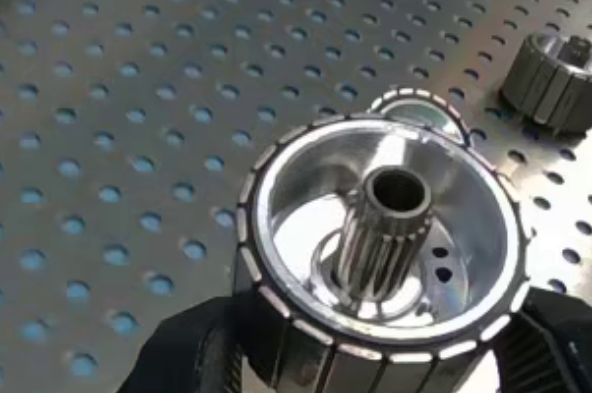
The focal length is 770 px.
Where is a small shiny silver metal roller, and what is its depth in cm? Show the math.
Location: (382, 268)
Endpoints: (234, 318), (518, 214)
Span in pixels = √((518 − 234)² + (318 − 214)²) = 302 px
Physical span ≈ 3.8 cm
Depth = focal length × physical span ÷ span in pixels = 770 × 3.8 ÷ 302 = 9.7 cm
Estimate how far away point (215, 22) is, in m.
0.295
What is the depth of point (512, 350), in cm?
9.7
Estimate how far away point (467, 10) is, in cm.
34.0
